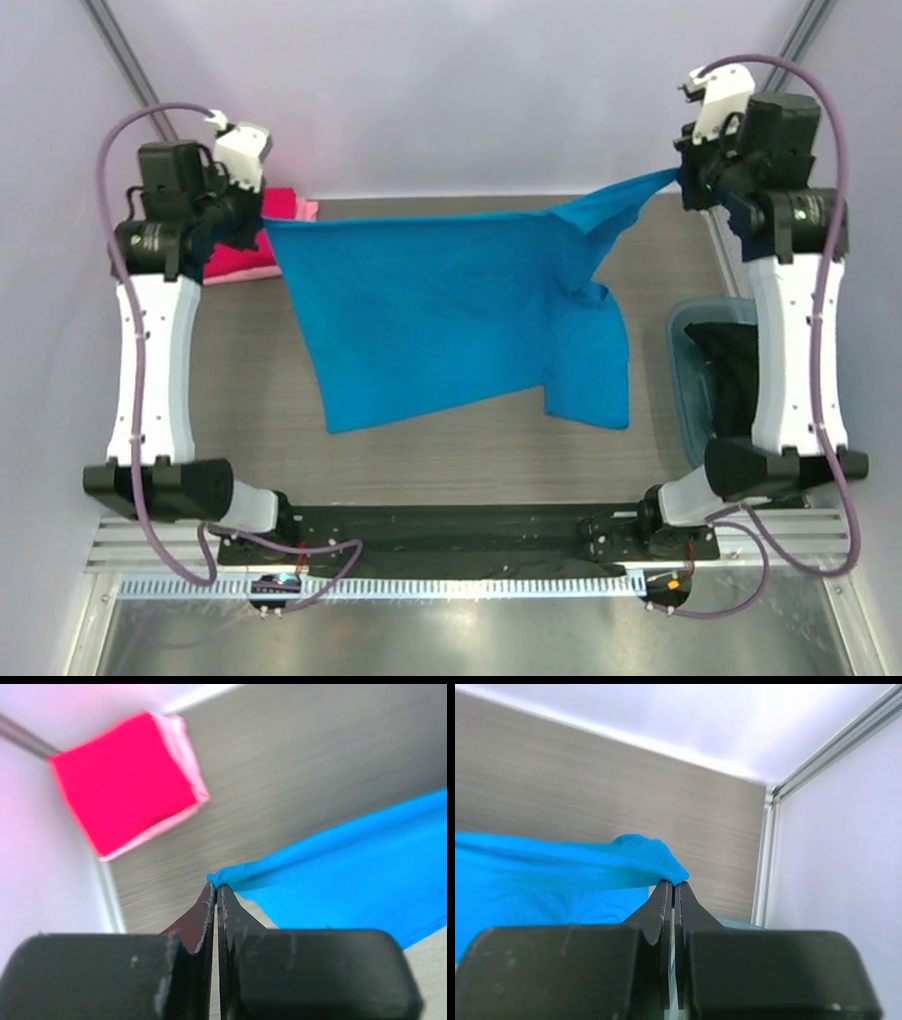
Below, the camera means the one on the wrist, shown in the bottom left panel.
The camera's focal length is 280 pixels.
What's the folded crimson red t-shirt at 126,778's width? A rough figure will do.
Approximately 249 millimetres.

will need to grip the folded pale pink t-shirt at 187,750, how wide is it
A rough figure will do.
Approximately 249 millimetres.

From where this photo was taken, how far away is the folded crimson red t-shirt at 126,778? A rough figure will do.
Approximately 487 millimetres.

